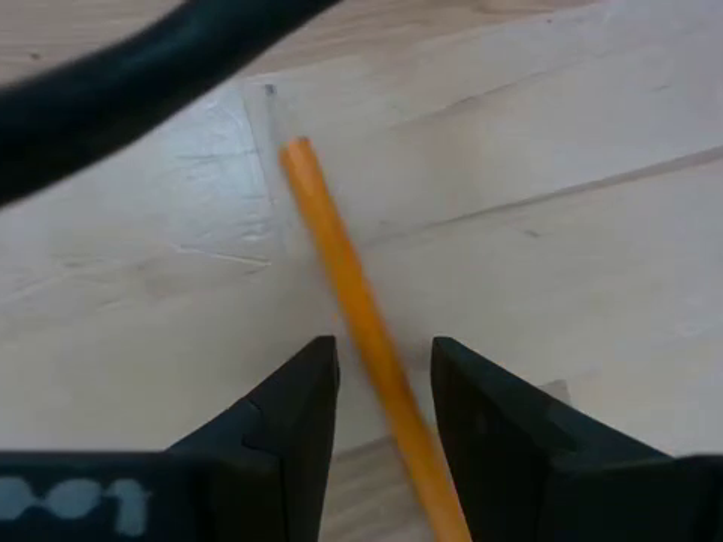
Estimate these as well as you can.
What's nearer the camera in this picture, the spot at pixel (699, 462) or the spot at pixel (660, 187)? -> the spot at pixel (699, 462)
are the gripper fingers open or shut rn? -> open
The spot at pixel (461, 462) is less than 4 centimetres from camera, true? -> no
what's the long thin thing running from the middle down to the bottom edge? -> an orange stick, pencil-like
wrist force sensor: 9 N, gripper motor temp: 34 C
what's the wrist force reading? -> 9 N
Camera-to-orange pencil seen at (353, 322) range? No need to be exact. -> around 11 centimetres
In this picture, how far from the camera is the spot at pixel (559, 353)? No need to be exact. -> around 11 centimetres
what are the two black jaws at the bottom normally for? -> They're used to grip and pick up objects.
